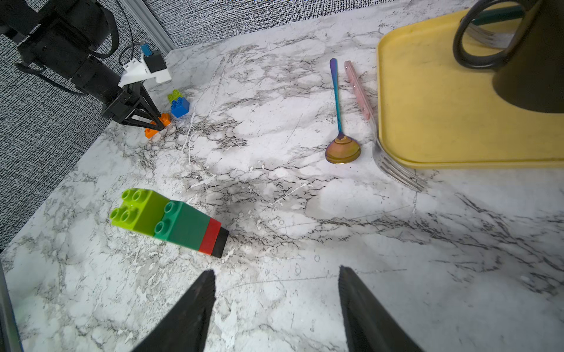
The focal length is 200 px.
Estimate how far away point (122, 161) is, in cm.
46.4
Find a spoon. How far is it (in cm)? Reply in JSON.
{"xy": [343, 149], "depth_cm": 22.7}
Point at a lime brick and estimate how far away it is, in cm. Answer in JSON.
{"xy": [139, 213], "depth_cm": 15.6}
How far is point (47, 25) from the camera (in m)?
0.280
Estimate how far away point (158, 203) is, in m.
0.167
